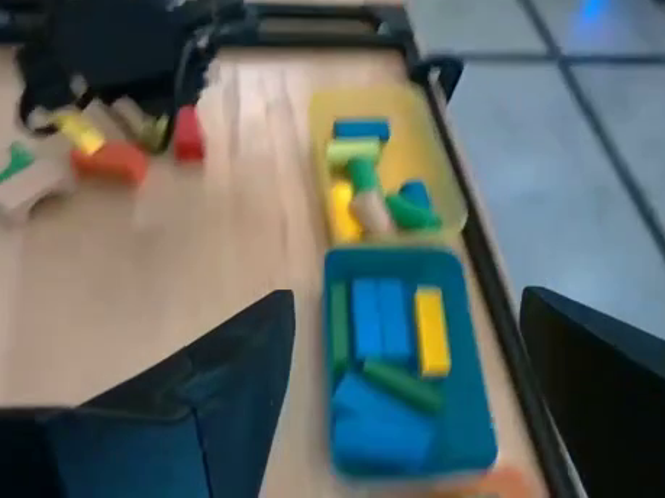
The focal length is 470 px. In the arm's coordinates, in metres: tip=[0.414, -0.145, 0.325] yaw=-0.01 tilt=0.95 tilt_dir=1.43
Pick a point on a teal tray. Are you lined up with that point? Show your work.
Teal tray: at (454, 448)
Where the gripper would land, going straight down: (294, 475)
Gap right in the picture ≈ 0.127 m
Gap up in the picture ≈ 0.021 m
Picture right, in the arm's axes = (cos(yaw), sin(yaw)) = (cos(-0.01), sin(-0.01)) = (1.000, -0.010)
Picture up, in the arm's axes = (-sin(yaw), cos(yaw)) = (0.010, 1.000)
Move = gap right × picture right + gap up × picture up = 0.127 × (1.000, -0.010) + 0.021 × (0.010, 1.000) = (0.127, 0.020) m
Goal = tip + move = (0.414, -0.145) + (0.127, 0.020) = (0.541, -0.125) m
Distance to move = √(0.127² + 0.020²) = 0.129 m
Lined up (within 0.02 m)? 0.129 ≥ 0.02, so no
